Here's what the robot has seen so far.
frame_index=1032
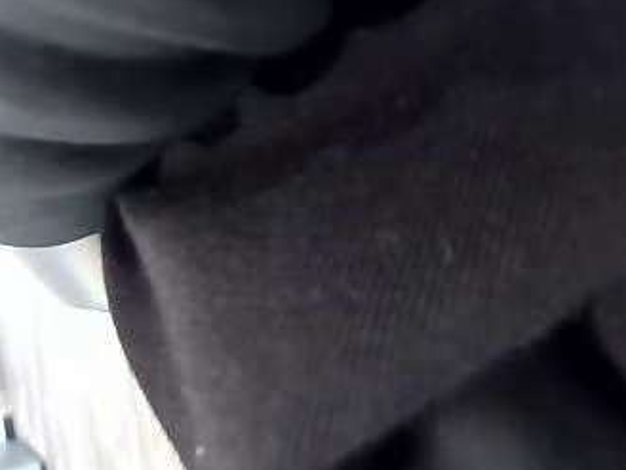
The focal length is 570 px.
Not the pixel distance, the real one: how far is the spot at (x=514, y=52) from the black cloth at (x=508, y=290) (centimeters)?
2.3
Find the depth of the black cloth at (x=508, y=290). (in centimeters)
5.4
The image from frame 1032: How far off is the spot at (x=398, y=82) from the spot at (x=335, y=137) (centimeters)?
0.9
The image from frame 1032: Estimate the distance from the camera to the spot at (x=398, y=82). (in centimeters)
5.9
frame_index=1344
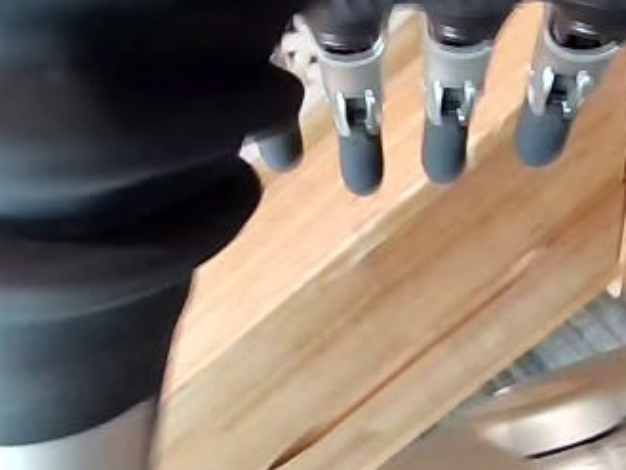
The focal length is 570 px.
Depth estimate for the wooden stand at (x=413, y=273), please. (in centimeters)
30.6
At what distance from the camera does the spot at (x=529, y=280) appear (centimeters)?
40.5
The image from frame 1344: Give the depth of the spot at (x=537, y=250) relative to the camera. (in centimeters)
37.4
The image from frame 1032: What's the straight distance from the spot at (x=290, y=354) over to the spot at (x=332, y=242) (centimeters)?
1.3
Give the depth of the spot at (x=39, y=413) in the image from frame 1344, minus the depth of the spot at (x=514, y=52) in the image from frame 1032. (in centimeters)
2.5
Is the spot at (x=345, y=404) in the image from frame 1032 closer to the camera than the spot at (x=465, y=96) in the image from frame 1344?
Yes.
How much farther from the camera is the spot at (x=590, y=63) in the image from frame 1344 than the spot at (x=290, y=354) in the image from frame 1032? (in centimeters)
6.2
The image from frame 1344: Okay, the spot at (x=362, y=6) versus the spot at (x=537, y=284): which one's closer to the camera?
spot at (x=362, y=6)
